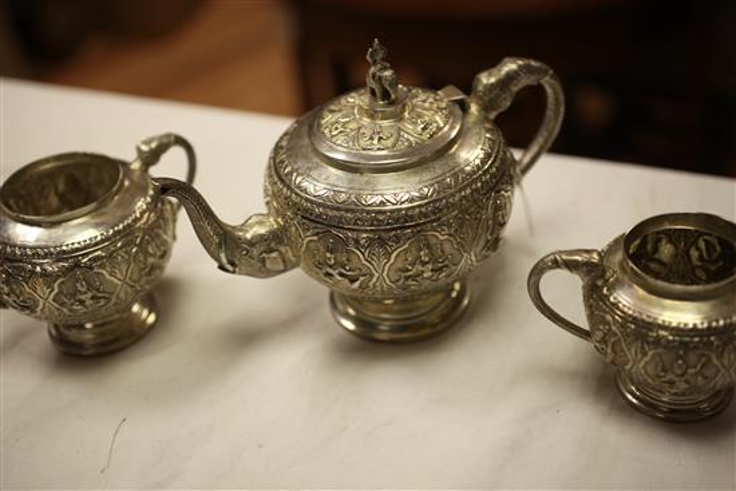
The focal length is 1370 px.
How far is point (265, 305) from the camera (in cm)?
90.7
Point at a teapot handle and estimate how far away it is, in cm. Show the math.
Pixel: (505, 91)
Opposite edges: (495, 66), (552, 142)
Span in the image = √((552 − 495)² + (142 − 66)²) = 95 px
True span ≈ 5.9 cm
Depth = focal length × true span / span in the image = 1370 × 5.9 / 95 = 85.1 cm
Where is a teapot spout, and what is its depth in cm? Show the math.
Pixel: (234, 241)
Opposite edges: (153, 179), (288, 269)
Span in the image = √((288 − 153)² + (269 − 179)²) = 162 px
True span ≈ 9.7 cm
Depth = focal length × true span / span in the image = 1370 × 9.7 / 162 = 82.0 cm
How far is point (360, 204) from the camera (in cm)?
77.4
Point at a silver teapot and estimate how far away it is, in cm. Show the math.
Pixel: (388, 197)
Opposite edges: (236, 273), (561, 109)
Span in the image = √((561 − 236)² + (273 − 109)²) = 364 px
True span ≈ 21.3 cm
Depth = focal length × true span / span in the image = 1370 × 21.3 / 364 = 80.2 cm
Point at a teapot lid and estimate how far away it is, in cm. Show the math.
Pixel: (384, 122)
Opposite edges: (311, 133), (461, 111)
Span in the image = √((461 − 311)² + (133 − 111)²) = 152 px
True span ≈ 8.8 cm
Depth = focal length × true span / span in the image = 1370 × 8.8 / 152 = 79.3 cm
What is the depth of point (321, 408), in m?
0.824
